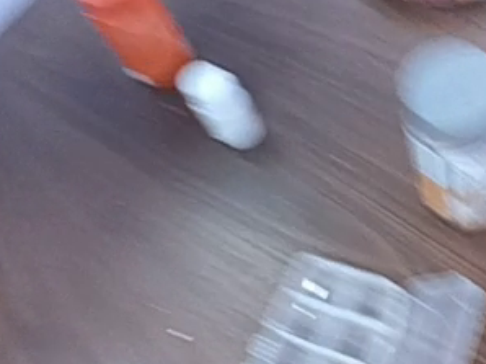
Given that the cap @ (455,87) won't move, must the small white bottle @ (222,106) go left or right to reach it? right
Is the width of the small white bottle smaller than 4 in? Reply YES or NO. YES
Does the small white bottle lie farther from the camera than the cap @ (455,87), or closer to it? farther
